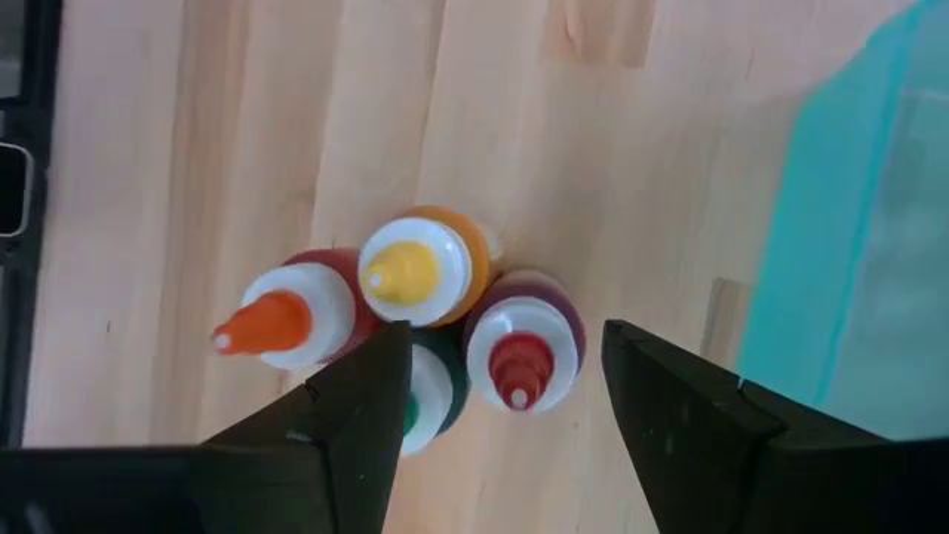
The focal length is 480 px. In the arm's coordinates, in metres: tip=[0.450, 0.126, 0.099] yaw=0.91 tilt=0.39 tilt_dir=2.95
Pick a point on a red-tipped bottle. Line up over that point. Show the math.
Red-tipped bottle: pixel (522, 344)
Going straight down, the gripper lands at: (518, 344)
Gap right in the image ≈ 0.001 m
Gap up in the image ≈ 0.000 m
Image right, in the arm's axes = (cos(yaw), sin(yaw)) = (cos(0.91), sin(0.91)) = (0.614, 0.790)
Image up, in the arm's axes = (-sin(yaw), cos(yaw)) = (-0.790, 0.614)
Move = gap right × image right + gap up × image up = 0.001 × (0.614, 0.790) + 0.000 × (-0.790, 0.614) = (0.001, 0.001) m
New position = tip + move = (0.450, 0.126) + (0.001, 0.001) = (0.451, 0.127) m
Distance to move = √(0.001² + 0.001²) = 0.001 m
Lined up before the move (within 0.02 m)? 0.001 < 0.02, so yes
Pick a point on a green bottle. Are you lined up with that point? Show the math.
Green bottle: pixel (427, 393)
Going straight down, the gripper lands at: (518, 344)
Gap right in the image ≈ -0.023 m
Gap up in the image ≈ -0.014 m
Image right, in the arm's axes = (cos(yaw), sin(yaw)) = (cos(0.91), sin(0.91)) = (0.614, 0.790)
Image up, in the arm's axes = (-sin(yaw), cos(yaw)) = (-0.790, 0.614)
Move = gap right × image right + gap up × image up = -0.023 × (0.614, 0.790) + (-0.014) × (-0.790, 0.614) = (-0.003, -0.027) m
New position = tip + move = (0.450, 0.126) + (-0.003, -0.027) = (0.447, 0.099) m
Distance to move = √((-0.003)² + (-0.027)²) = 0.027 m
Lined up (within 0.02 m)? 0.027 ≥ 0.02, so no
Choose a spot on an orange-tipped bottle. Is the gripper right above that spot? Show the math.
Orange-tipped bottle: pixel (282, 321)
Going straight down, the gripper lands at: (518, 344)
Gap right in the image ≈ -0.056 m
Gap up in the image ≈ 0.005 m
Image right, in the arm's axes = (cos(yaw), sin(yaw)) = (cos(0.91), sin(0.91)) = (0.614, 0.790)
Image up, in the arm's axes = (-sin(yaw), cos(yaw)) = (-0.790, 0.614)
Move = gap right × image right + gap up × image up = -0.056 × (0.614, 0.790) + 0.005 × (-0.790, 0.614) = (-0.038, -0.041) m
New position = tip + move = (0.450, 0.126) + (-0.038, -0.041) = (0.412, 0.085) m
Distance to move = √((-0.038)² + (-0.041)²) = 0.056 m
Lined up (within 0.02 m)? 0.056 ≥ 0.02, so no
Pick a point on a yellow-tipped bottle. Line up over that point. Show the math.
Yellow-tipped bottle: pixel (417, 267)
Going straight down, the gripper lands at: (518, 344)
Gap right in the image ≈ -0.024 m
Gap up in the image ≈ 0.017 m
Image right, in the arm's axes = (cos(yaw), sin(yaw)) = (cos(0.91), sin(0.91)) = (0.614, 0.790)
Image up, in the arm's axes = (-sin(yaw), cos(yaw)) = (-0.790, 0.614)
Move = gap right × image right + gap up × image up = -0.024 × (0.614, 0.790) + 0.017 × (-0.790, 0.614) = (-0.028, -0.009) m
New position = tip + move = (0.450, 0.126) + (-0.028, -0.009) = (0.422, 0.117) m
Distance to move = √((-0.028)² + (-0.009)²) = 0.029 m
Lined up before the move (within 0.02 m)? 0.029 ≥ 0.02, so no
